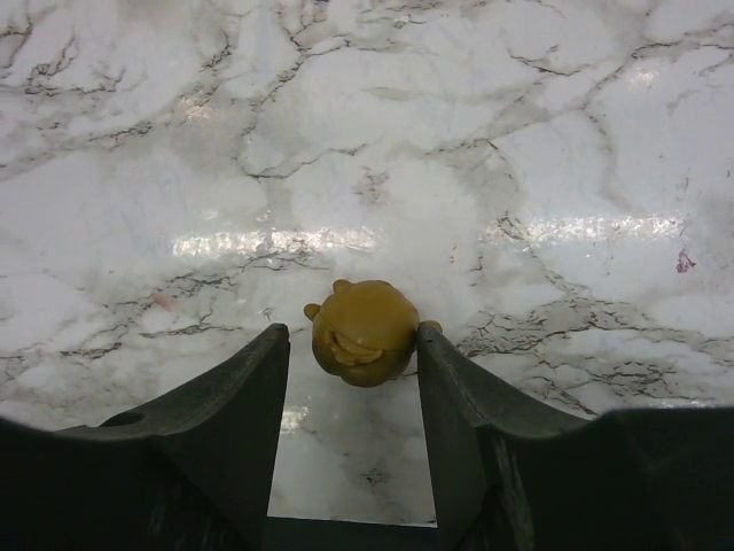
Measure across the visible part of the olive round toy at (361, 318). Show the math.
Physical size ≈ 3.6 cm
Edge pixels: (361, 281), (361, 387)
Size in pixels = 387 - 281 = 106 px
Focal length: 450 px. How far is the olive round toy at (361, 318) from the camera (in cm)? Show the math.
Depth = focal length × physical size / size in pixels = 450 × 3.6 / 106 = 15.3 cm
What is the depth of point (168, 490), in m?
0.061
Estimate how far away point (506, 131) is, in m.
0.189
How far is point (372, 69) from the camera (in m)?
0.197
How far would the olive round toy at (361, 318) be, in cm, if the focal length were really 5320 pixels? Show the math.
Depth = focal length × physical size / size in pixels = 5320 × 3.6 / 106 = 180.7 cm
